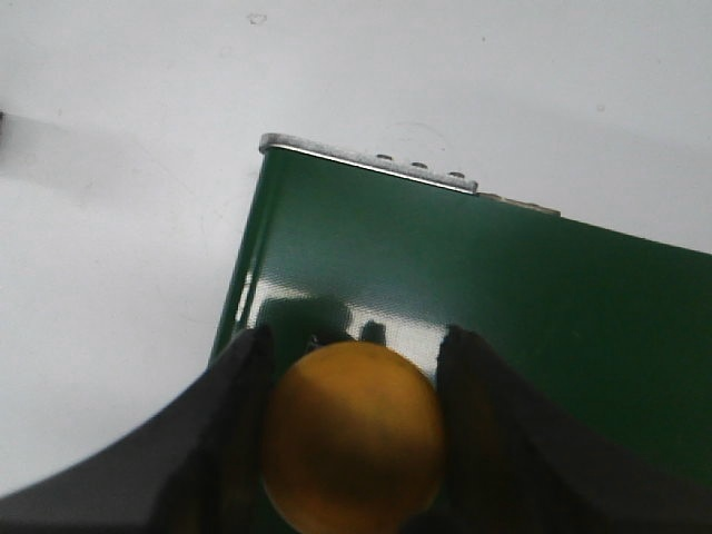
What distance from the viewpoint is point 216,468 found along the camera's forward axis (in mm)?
83

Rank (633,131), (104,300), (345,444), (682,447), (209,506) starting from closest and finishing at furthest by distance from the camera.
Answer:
(209,506)
(345,444)
(682,447)
(104,300)
(633,131)

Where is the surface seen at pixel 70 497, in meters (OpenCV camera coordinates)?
(-0.033, 0.030, 0.064)

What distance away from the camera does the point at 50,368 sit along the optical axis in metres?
0.245

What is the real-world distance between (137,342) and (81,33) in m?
0.152

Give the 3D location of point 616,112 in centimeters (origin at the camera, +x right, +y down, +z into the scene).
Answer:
(13.6, -6.8, 28.7)

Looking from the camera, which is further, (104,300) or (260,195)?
(104,300)

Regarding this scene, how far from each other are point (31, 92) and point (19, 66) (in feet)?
0.049

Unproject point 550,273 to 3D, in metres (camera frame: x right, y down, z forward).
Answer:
(0.071, 0.011, 0.200)

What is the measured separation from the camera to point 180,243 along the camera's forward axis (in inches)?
10.12

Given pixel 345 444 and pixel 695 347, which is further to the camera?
pixel 695 347

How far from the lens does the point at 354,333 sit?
192 millimetres

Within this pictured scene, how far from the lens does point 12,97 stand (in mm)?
259

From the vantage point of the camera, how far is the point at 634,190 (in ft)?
0.925

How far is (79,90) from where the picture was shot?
0.263 metres

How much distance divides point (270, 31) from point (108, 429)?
20.4 cm

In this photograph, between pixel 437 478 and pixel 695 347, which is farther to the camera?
pixel 695 347

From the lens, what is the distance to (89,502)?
62mm

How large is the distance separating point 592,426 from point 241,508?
141 mm

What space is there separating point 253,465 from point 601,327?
141mm

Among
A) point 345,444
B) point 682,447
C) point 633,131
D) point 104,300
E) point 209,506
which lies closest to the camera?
point 209,506

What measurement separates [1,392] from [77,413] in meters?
0.034

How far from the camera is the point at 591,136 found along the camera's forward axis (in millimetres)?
284
